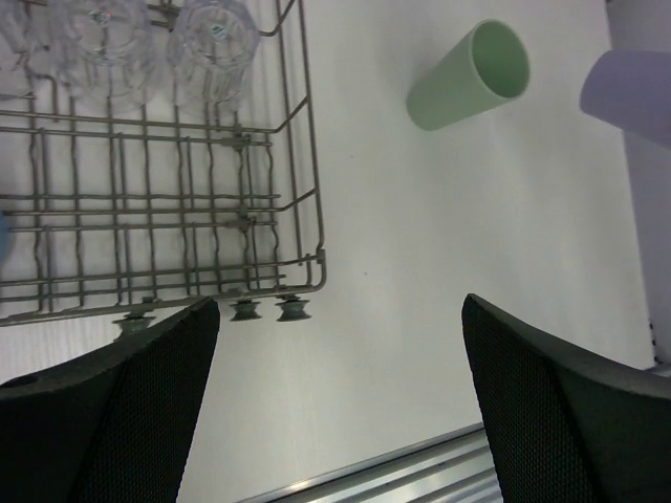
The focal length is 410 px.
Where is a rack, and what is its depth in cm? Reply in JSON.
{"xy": [150, 209], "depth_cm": 37.6}
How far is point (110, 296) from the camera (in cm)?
35.7
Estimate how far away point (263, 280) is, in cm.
41.8
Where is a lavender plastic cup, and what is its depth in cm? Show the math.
Pixel: (625, 93)
Edges: (625, 50), (625, 129)
Size in the image = 129 - 50 = 79 px
Actual size: about 7.2 cm
Distance from the camera = focal length * actual size / size in the image = 410 * 7.2 / 79 = 37.4 cm
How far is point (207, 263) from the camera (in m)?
0.395
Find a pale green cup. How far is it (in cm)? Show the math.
Pixel: (499, 58)
Edges: (444, 56), (494, 107)
Size in the image = sqrt((494 - 444)^2 + (107 - 56)^2) = 71 px
Actual size: about 7.7 cm
Distance from the camera = focal length * actual size / size in the image = 410 * 7.7 / 71 = 44.5 cm
